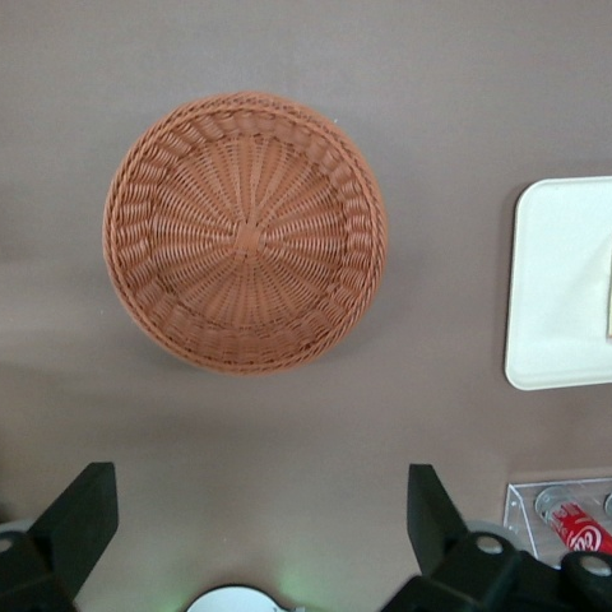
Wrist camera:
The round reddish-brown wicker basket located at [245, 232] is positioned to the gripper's left.
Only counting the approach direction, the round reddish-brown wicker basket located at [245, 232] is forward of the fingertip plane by 403 millimeters.
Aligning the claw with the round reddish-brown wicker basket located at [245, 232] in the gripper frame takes 49 millimeters left and 75 millimeters up.
